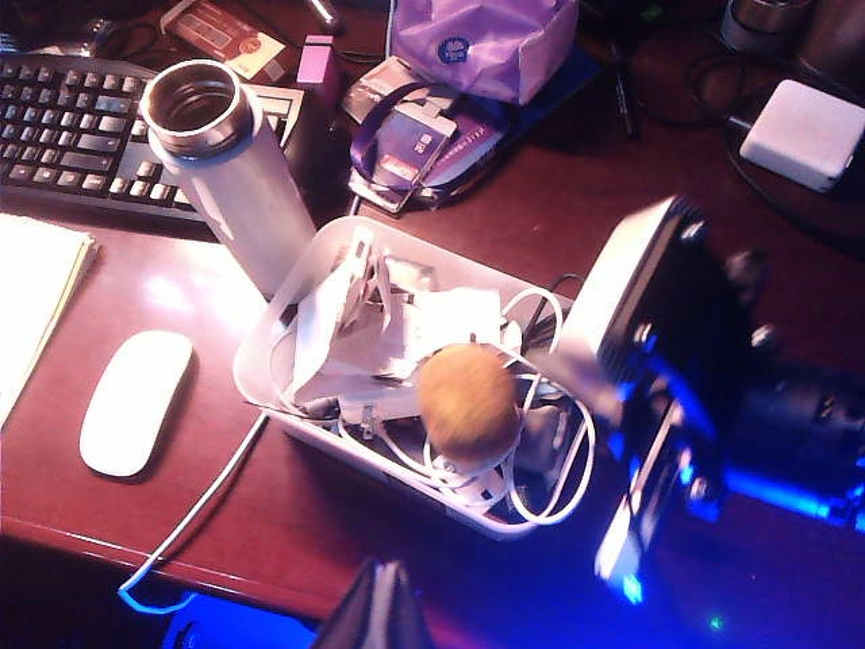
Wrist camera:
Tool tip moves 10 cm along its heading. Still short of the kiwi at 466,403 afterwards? Yes
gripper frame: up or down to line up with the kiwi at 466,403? Down
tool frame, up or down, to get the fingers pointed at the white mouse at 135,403 Down
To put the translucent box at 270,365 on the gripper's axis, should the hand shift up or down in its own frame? Down
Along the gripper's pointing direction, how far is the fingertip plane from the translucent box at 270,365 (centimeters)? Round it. Approximately 29 cm
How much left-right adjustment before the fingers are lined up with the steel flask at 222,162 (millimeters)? Left: 118 mm
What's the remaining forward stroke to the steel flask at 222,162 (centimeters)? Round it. Approximately 28 cm
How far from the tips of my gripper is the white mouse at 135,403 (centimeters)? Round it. Approximately 44 cm
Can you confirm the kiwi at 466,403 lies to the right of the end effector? Yes
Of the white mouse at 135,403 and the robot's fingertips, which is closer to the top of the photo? The white mouse at 135,403
